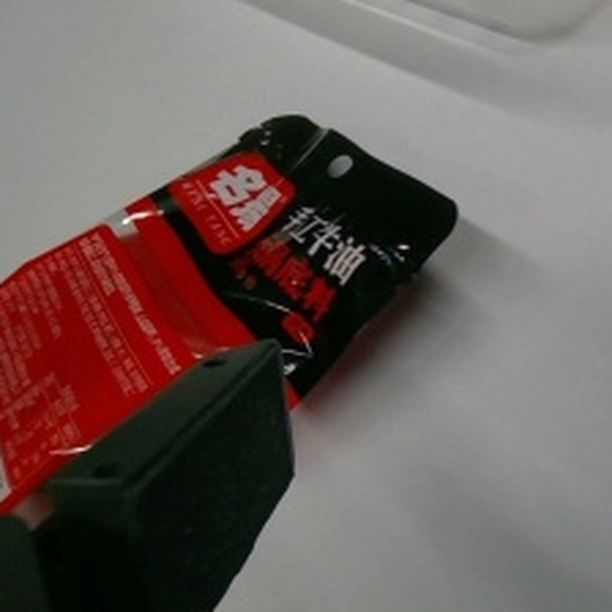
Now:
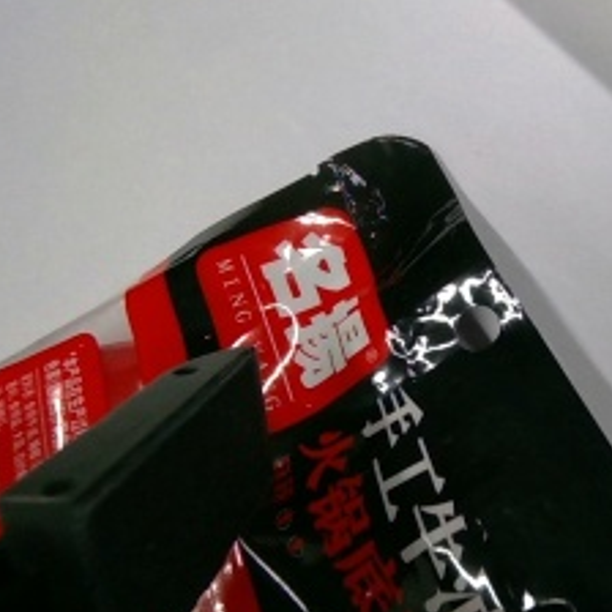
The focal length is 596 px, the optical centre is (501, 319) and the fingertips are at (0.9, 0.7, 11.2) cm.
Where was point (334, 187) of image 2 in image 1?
[252, 143]
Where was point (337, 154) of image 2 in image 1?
[248, 130]
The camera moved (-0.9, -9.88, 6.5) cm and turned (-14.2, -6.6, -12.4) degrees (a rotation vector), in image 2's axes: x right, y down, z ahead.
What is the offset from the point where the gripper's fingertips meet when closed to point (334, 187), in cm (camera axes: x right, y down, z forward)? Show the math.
Same point in image 1: (252, 143)
Lens distortion: small
Without the rotation = (252, 143) rotated by (14.2, 6.6, 12.4) degrees = (367, -71)
Parallax in y = -71 - 187 = -258 px
Pixels from centre = -71 - 319 = -390 px
Depth = (focal length * move down - pixels from centre * move ahead) / parallax = (596 * (-9.88) - (-390) * 6.5) / (-258) = (-5888.48 - (-2535)) / (-258) = -3353.48 / (-258) = 13.0 cm
Right of the camera = (x - centre x) * depth / focal length = (334 - 501) * 13.0 / 596 = -3.6 cm
Down from the camera = (y - centre y) * depth / focal length = (187 - 319) * 13.0 / 596 = -2.9 cm
Offset = (right, down, depth) - fingertips = (-3.6, -2.9, 13.0) - (0.9, 0.7, 11.2) = (-4.5, -3.6, 1.8) cm
Between the fingers? no
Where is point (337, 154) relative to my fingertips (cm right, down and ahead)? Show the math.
Same point in image 1: (248, 130)
Lens distortion: small
Without the rotation = (248, 130) rotated by (14.2, 6.6, 12.4) degrees = (365, -88)
Parallax in y = -88 - 154 = -242 px
Pixels from centre = -88 - 319 = -407 px
Depth = (focal length * move down - pixels from centre * move ahead) / parallax = (596 * (-9.88) - (-407) * 6.5) / (-242) = (-5888.48 - (-2645.5)) / (-242) = -3242.98 / (-242) = 13.4 cm
Right of the camera = (x - centre x) * depth / focal length = (337 - 501) * 13.4 / 596 = -3.7 cm
Down from the camera = (y - centre y) * depth / focal length = (154 - 319) * 13.4 / 596 = -3.7 cm
Offset = (right, down, depth) - fingertips = (-3.7, -3.7, 13.4) - (0.9, 0.7, 11.2) = (-4.6, -4.4, 2.2) cm
Between the fingers? no
